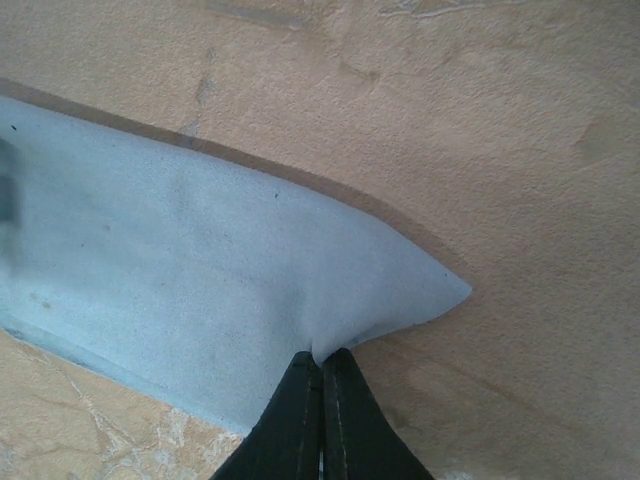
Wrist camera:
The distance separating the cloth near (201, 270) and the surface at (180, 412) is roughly 0.044 m.
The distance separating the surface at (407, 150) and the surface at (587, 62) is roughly 0.037 m.
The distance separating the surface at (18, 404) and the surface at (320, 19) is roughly 0.147 m.
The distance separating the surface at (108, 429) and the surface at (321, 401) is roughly 0.080 m.
